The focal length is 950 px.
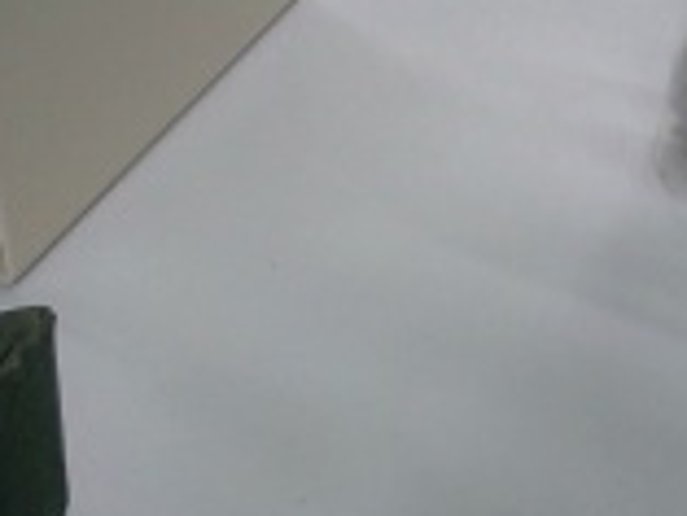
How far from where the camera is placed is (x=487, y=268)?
0.203m

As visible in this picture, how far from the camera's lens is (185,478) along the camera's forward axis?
0.558 ft

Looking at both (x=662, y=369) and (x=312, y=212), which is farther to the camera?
(x=312, y=212)

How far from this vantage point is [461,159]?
0.741 ft

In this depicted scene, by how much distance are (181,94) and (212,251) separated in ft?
0.155

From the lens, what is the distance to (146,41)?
8.38 inches

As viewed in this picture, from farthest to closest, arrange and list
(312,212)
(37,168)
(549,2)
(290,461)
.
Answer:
(549,2) > (312,212) > (37,168) > (290,461)

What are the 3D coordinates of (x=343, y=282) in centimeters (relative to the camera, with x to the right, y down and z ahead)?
(0.0, 0.5, 20.1)

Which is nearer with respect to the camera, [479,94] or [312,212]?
[312,212]

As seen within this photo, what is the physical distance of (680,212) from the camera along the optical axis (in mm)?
215

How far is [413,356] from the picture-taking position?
0.616 ft

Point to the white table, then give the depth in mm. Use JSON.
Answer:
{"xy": [382, 338], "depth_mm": 191}

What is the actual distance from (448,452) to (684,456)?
0.141ft

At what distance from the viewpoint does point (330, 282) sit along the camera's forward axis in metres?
0.201

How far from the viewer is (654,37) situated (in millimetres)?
258

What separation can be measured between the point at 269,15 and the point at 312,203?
6.8 cm

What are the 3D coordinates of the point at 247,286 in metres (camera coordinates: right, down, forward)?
(-0.020, 0.006, 0.200)

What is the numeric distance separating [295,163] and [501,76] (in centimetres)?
6.1
